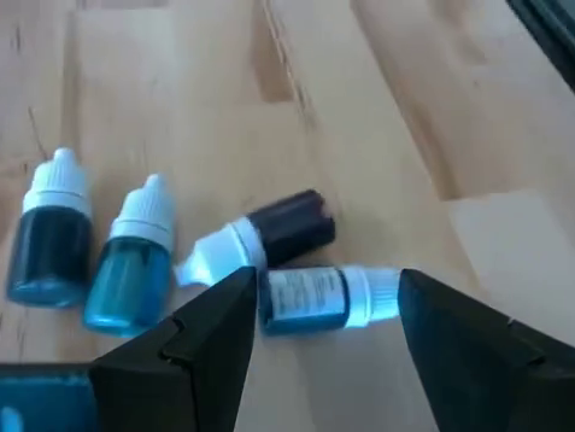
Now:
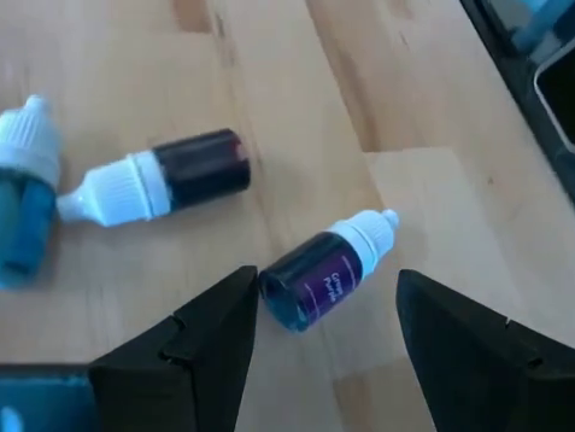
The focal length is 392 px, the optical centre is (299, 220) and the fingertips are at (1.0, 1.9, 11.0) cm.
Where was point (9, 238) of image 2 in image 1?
[138, 297]
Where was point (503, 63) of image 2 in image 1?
out of view
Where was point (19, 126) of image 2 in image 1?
[143, 201]
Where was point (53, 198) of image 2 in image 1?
[170, 263]
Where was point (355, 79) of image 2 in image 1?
[429, 128]
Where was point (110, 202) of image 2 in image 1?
[216, 265]
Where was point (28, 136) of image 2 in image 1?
[149, 210]
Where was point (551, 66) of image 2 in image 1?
out of view
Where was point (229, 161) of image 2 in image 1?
[315, 219]
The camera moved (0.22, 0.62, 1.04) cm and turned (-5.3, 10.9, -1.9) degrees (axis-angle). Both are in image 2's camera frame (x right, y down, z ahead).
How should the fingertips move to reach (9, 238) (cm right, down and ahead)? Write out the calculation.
Match in image 1: (138, 297)
Lens distortion: small, but the parallax is too slight for a reliable depth
Depth by eye: about 9.6 cm
Right of the camera = (x - centre x) * depth / focal length = (9 - 299) * 9.6 / 392 = -7.1 cm
Down from the camera = (y - centre y) * depth / focal length = (238 - 220) * 9.6 / 392 = 0.4 cm
From the fingertips = (right, down, depth) - fingertips = (-7.1, 0.4, 9.6) - (1.0, 1.9, 11.0) = (-8.1, -1.5, -1.4) cm
Is that point where the fingertips would close? no
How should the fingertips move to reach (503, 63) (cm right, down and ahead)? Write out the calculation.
Match in image 1: out of view, so can't triangulate
Depth by eye: about 23.0 cm
Right of the camera: about 12.1 cm
Down from the camera: about -9.4 cm
From the fingertips = (right, down, depth) - fingertips = (12.1, -9.4, 23.0) - (1.0, 1.9, 11.0) = (11.1, -11.3, 12.0) cm
Is that point where the fingertips would close? no
